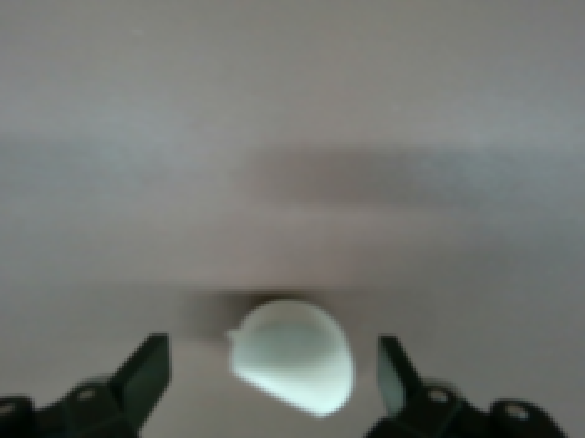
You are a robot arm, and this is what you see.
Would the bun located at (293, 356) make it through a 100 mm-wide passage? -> Yes
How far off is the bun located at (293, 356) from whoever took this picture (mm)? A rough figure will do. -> 172 mm or so.
